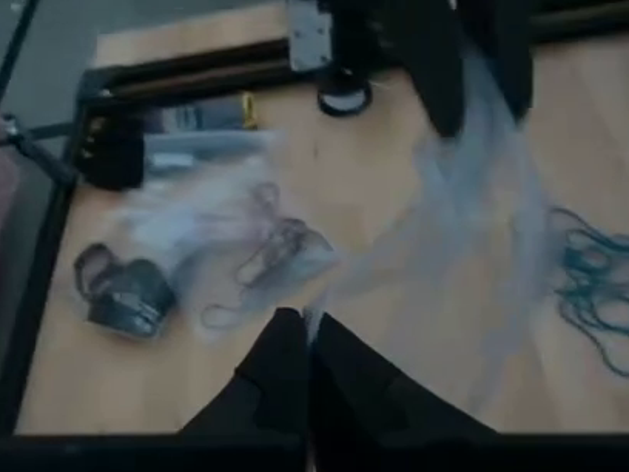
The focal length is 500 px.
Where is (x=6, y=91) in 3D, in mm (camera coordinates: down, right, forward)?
(-605, -1288, 1957)

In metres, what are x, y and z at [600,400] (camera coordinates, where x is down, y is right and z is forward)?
(0.126, 0.218, 0.404)

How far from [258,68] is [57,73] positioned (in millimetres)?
1731

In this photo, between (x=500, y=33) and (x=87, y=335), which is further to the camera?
(x=87, y=335)

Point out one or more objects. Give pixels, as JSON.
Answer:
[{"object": "clear plastic bag", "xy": [466, 238]}]

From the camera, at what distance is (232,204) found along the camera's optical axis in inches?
20.99

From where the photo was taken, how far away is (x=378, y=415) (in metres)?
0.06

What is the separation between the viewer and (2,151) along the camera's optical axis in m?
1.30

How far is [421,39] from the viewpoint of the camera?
0.11 m

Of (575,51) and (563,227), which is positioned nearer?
(563,227)

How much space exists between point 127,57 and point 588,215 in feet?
2.04

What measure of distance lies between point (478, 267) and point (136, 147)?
40.4 cm

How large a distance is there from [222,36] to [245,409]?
0.73 metres

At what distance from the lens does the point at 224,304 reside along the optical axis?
48.4 cm

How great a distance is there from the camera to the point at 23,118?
6.050 ft

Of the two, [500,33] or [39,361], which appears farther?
[39,361]

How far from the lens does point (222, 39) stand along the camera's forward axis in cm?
70.3

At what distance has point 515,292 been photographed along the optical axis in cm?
45.9
